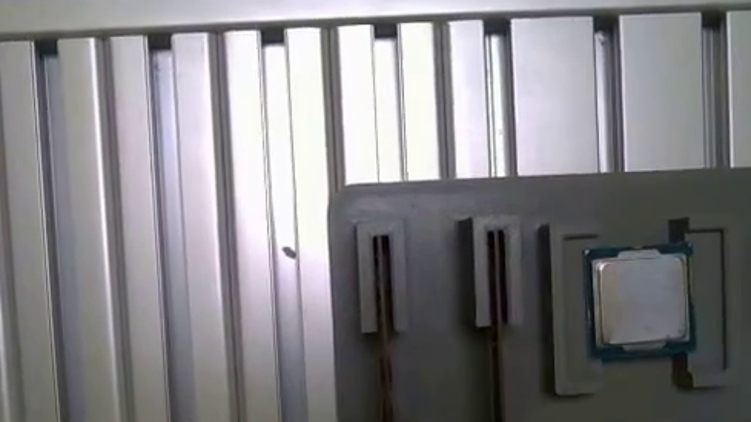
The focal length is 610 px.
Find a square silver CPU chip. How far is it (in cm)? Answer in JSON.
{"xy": [639, 293], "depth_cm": 20.1}
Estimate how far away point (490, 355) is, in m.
0.210
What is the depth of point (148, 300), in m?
0.217
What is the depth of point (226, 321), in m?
0.217
